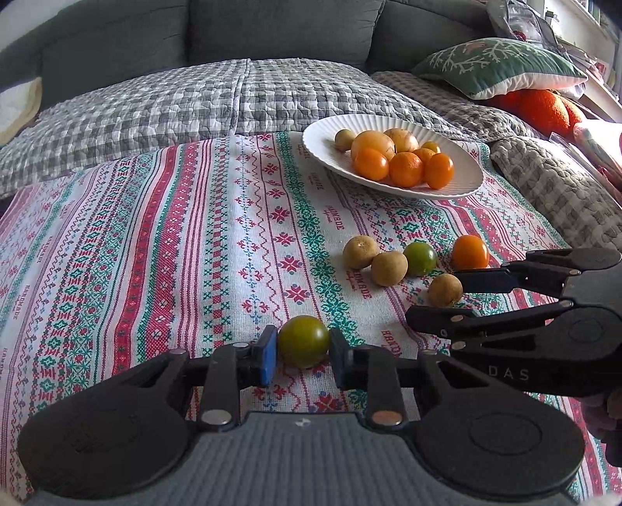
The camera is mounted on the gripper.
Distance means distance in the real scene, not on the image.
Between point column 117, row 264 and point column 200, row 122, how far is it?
A string stretched from point column 200, row 122 to point column 117, row 264 would measure 23.8 cm.
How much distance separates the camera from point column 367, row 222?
In this image, the depth of point column 367, row 222 is roughly 25.2 cm.
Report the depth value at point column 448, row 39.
The distance from the camera to point column 448, row 39 is 64.7 cm.
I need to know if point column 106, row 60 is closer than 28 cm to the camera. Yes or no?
no
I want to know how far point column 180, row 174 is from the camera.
Looking through the camera, point column 180, row 174 is about 30.5 cm away.
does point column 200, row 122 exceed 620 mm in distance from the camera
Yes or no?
no
